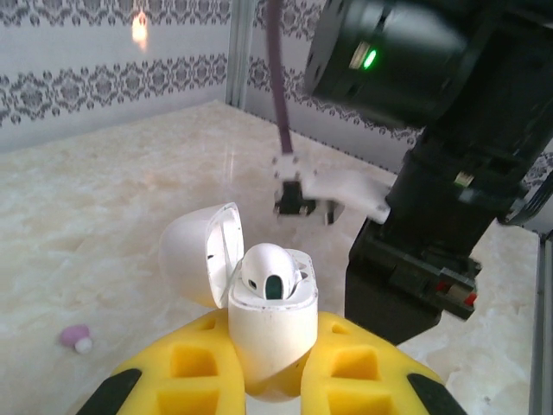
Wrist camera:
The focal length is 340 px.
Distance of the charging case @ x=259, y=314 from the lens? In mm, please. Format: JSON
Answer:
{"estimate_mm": 67}
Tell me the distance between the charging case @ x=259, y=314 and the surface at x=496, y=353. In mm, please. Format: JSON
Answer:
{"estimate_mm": 377}
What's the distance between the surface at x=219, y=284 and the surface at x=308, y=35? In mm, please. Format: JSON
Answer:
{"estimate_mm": 749}
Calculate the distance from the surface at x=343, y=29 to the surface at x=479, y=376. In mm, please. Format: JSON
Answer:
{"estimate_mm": 334}
